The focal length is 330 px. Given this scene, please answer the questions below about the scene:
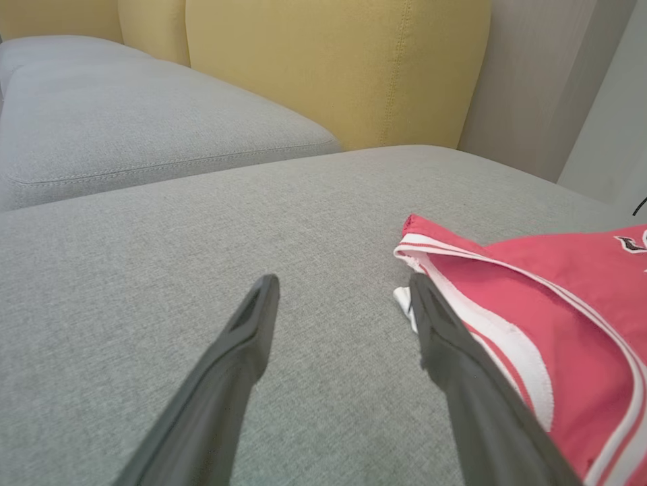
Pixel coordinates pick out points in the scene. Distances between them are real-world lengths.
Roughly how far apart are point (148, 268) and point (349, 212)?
0.510 ft

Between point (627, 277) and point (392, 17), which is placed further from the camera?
point (392, 17)

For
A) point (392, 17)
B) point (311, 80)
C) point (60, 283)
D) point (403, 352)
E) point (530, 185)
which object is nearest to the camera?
point (403, 352)

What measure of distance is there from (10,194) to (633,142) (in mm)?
1257

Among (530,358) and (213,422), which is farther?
(530,358)

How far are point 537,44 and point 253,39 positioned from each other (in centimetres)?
71.2

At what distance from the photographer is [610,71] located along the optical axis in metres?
0.77

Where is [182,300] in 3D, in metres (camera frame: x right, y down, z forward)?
(-0.076, 0.032, 0.181)

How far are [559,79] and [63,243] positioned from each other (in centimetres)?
85.1

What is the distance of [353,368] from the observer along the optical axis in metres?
0.15

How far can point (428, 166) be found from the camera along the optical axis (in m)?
0.43

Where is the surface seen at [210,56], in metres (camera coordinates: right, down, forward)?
(-0.394, -0.654, 1.195)

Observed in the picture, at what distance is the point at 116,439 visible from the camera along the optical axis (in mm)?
122

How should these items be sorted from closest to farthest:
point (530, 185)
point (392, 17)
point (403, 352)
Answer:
point (403, 352), point (530, 185), point (392, 17)

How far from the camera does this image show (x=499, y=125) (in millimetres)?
758

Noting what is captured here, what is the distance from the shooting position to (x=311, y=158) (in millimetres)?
422

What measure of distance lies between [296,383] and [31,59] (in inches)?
59.20

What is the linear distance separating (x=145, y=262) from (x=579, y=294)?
25.4cm

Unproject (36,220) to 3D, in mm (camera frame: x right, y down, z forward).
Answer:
(-219, -17, 257)

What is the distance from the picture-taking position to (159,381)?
0.14 metres

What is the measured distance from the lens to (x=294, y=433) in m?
0.13

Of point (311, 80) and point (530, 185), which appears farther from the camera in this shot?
point (311, 80)

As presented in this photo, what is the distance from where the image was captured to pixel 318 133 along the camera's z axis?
0.66 m
